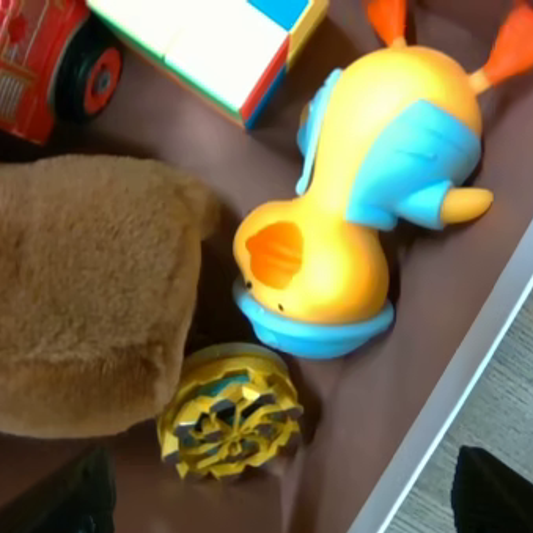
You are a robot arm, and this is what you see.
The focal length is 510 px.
Question: Suppose a sheet of paper hides the photo's right half. Would most of the brown plush be hidden?
[a] yes
[b] no
Answer: b

Question: If rows were numbered upward starting from the bottom edge, which of the brown plush or the yellow wheel-shaped toy at pixel 227,425 would be in a lower-numbered row?
[a] the brown plush
[b] the yellow wheel-shaped toy
Answer: b

Question: Suppose the image is mirrored top-to-bottom; is the yellow wheel-shaped toy at pixel 227,425 then positioned higher in it than the brown plush?
[a] no
[b] yes
Answer: b

Question: Which way does the brown plush travel if it's shoved inward, toward the photo's middle, left or right?
[a] left
[b] right
Answer: b

Question: Viewed from the camera, which direction does the blue-and-orange duck toy at pixel 389,140 move if it trades places with the yellow wheel-shaped toy at pixel 227,425: left or right?
[a] right
[b] left
Answer: b

